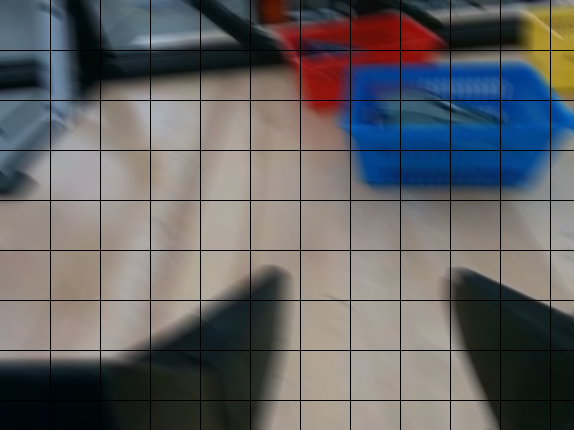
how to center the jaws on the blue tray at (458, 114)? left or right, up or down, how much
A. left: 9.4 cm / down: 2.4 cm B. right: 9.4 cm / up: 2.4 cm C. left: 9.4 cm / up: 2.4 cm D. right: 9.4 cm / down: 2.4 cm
B
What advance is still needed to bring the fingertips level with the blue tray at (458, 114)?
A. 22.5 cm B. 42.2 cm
A
